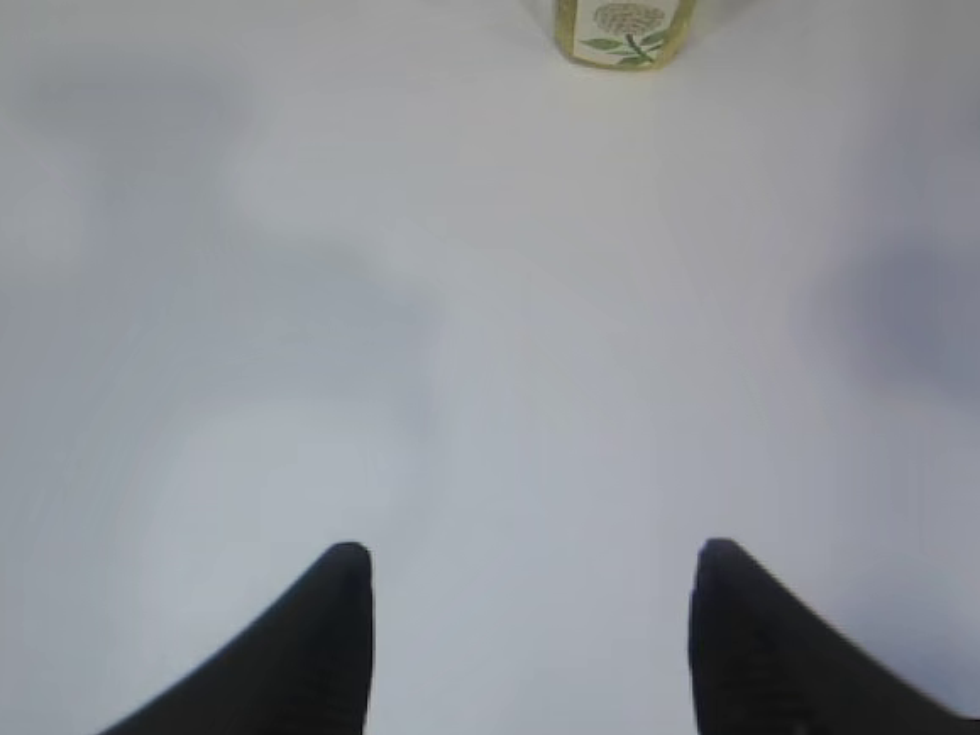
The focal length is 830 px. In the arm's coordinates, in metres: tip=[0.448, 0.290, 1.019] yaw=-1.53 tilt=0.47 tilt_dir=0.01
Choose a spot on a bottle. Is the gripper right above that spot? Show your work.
Bottle: pixel (613, 34)
Spot straight below the gripper: (514, 509)
Error right in the image ≈ 0.040 m
Error up in the image ≈ 0.203 m
Image right, in the arm's axes = (cos(yaw), sin(yaw)) = (cos(-1.53), sin(-1.53)) = (0.041, -0.999)
Image up, in the arm's axes = (-sin(yaw), cos(yaw)) = (0.999, 0.041)
Move = error right * image right + error up * image up = 0.040 * (0.041, -0.999) + 0.203 * (0.999, 0.041) = (0.204, -0.032) m
New position = tip + move = (0.448, 0.290) + (0.204, -0.032) = (0.652, 0.258) m
Length of the move = sqrt(0.204^2 + (-0.032)^2) = 0.206 m
Lined up (within 0.02 m)? 0.206 >= 0.02, so no
